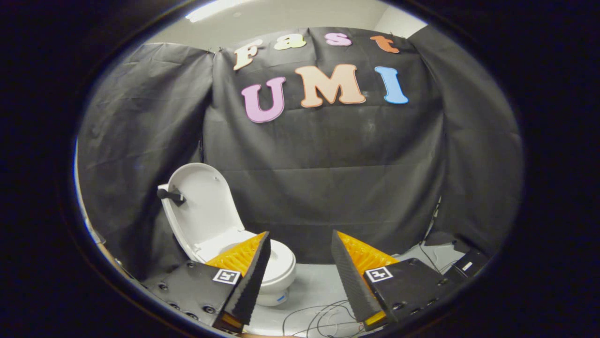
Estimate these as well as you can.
Depth of the small white toilet near column 279, row 269 from the viewer?
39.0 centimetres.
Is the point at column 361, row 198 more than 150 centimetres from where the picture was taken? (Y/N)
N.
For this image, determine the depth of the point at column 323, row 105.
70.4 centimetres.
what depth is the point at column 299, row 149 at
78.1 centimetres.
How far are the point at column 299, row 149 and the small white toilet near column 279, row 269 from each other?
62.7 centimetres.
